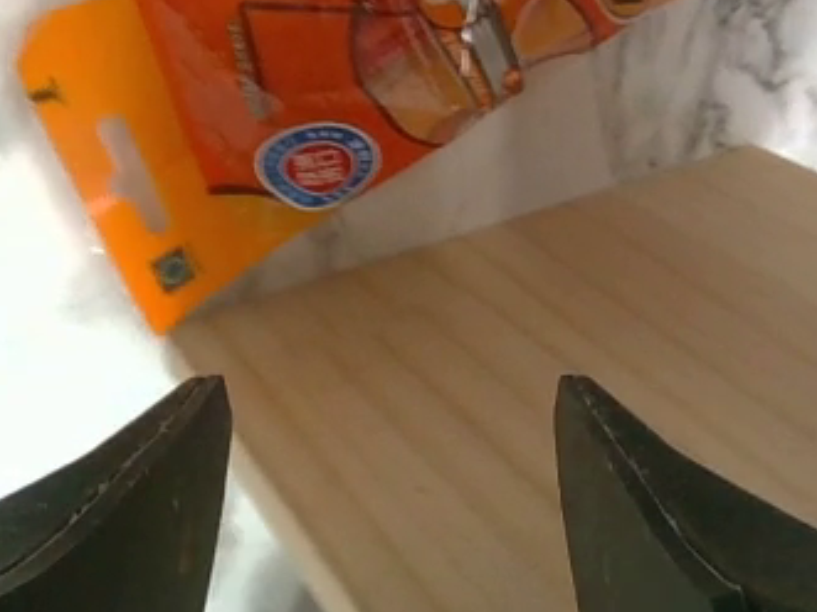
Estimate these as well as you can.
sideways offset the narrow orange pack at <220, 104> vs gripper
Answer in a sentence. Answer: My estimate is 3.2 cm to the left.
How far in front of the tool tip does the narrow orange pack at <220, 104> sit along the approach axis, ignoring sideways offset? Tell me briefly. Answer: Around 6.0 cm to go.
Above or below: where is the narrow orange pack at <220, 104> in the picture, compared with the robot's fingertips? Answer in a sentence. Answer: In the picture, the narrow orange pack at <220, 104> is above the robot's fingertips.
